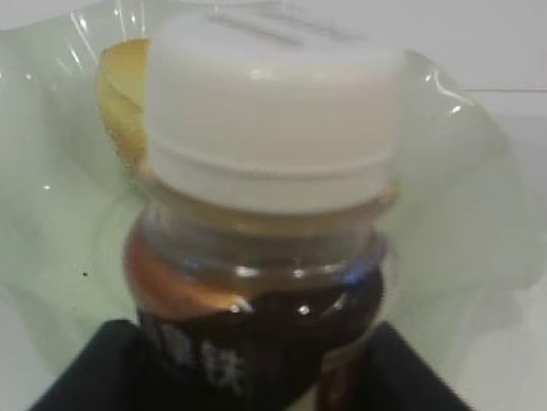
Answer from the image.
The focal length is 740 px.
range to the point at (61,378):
9.8 cm
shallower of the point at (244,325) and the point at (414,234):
The point at (244,325)
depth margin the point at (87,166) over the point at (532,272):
5.8 cm
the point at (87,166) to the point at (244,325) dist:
23.6 cm
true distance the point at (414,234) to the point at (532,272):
5.4 cm
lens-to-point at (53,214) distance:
28.6 cm
